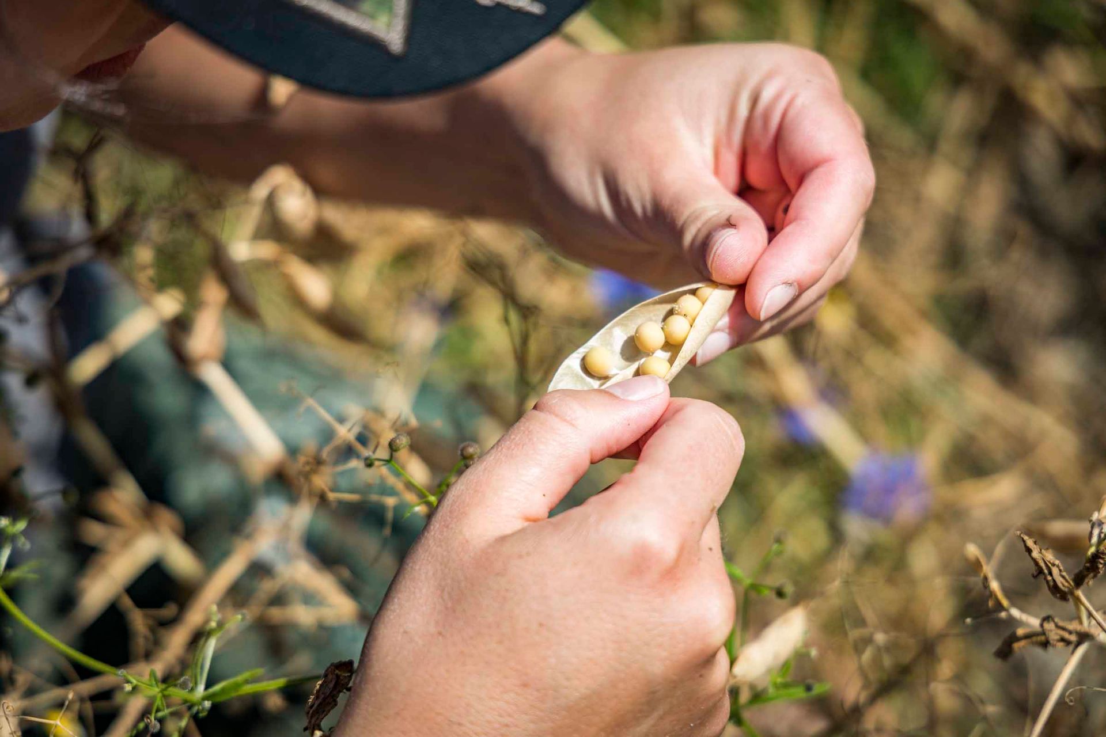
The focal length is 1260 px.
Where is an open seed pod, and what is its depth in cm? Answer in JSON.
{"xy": [631, 350], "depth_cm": 31.7}
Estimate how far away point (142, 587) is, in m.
0.425
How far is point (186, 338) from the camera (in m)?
0.384
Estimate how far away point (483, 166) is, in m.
0.416
